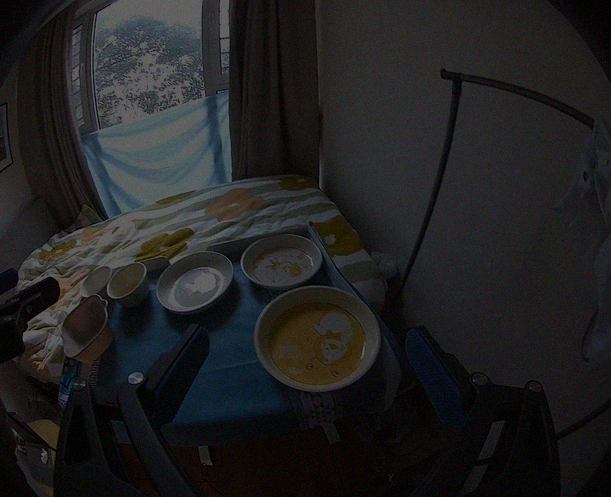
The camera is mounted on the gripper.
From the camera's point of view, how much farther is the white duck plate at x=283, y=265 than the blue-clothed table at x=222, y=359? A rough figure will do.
17 centimeters
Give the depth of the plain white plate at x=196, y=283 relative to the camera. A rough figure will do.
48 centimeters
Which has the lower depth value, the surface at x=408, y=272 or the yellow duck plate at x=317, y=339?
The yellow duck plate at x=317, y=339
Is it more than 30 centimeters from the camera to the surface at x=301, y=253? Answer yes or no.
Yes
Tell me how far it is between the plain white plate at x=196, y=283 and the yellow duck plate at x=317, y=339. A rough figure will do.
30 centimeters
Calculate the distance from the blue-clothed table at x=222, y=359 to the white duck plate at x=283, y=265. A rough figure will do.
25 centimeters
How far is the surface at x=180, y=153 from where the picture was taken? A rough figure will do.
132 centimeters
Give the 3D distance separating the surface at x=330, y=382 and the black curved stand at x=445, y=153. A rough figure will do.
48 centimeters
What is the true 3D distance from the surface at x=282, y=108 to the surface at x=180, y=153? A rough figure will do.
75 centimeters
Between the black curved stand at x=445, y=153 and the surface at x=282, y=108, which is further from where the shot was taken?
The surface at x=282, y=108
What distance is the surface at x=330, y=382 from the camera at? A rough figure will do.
31 centimeters
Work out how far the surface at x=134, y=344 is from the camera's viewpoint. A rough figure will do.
35 centimeters
